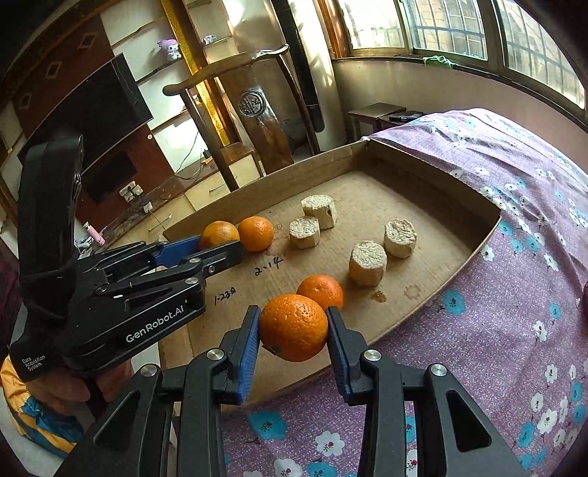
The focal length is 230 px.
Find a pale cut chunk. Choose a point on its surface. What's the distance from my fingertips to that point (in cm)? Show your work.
Where the fingertips would meet: at (292, 315), depth ≈ 12.9 cm
Pale cut chunk: at (368, 259), depth ≈ 15.0 cm
Ahead = object depth − fingertip depth = 15.0 − 12.9 = 2.1 cm
Right of the fingertips ≈ 5.3 cm
Down from the fingertips ≈ -3.2 cm
Distance = √(ahead² + right² + down²) = √(2.1² + 5.3² + (-3.2)²) = 6.5 cm
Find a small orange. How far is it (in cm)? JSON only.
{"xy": [293, 321], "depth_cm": 9.6}
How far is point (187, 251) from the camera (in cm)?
16.9
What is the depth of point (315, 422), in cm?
11.9
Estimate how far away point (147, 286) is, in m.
0.10
